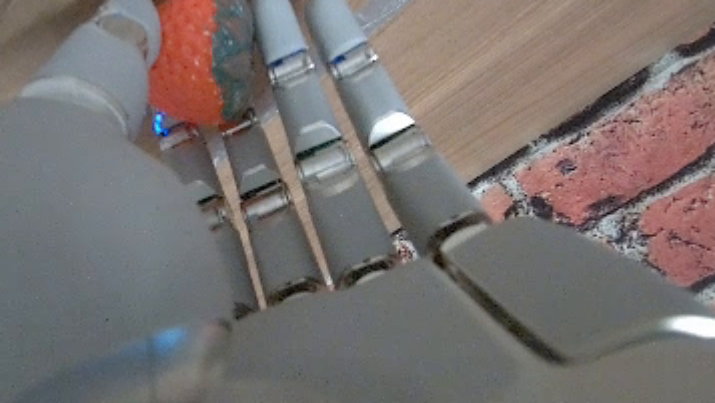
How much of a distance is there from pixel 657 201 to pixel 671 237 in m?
0.025

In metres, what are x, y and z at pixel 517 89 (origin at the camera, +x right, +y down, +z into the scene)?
(0.099, -0.069, 0.331)

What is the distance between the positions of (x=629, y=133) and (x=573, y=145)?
3.6 centimetres

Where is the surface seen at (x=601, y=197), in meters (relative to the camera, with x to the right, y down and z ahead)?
(0.179, -0.004, 0.409)

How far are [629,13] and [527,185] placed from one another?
13.9 centimetres

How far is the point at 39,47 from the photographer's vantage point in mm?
118

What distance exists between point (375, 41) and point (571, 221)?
26.5 centimetres

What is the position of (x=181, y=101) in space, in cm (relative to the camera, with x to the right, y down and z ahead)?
(-5.2, -2.7, 12.3)

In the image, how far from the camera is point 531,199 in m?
0.421

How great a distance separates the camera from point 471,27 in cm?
24.2

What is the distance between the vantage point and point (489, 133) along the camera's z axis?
369mm

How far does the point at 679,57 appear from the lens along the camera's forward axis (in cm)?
41.6

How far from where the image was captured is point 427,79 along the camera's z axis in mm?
259

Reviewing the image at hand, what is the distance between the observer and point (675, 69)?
414 mm

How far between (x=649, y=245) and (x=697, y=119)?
0.304 ft

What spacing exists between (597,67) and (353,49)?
0.298 meters

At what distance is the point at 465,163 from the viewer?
39.1 cm

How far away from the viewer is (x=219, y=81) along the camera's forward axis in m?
0.123
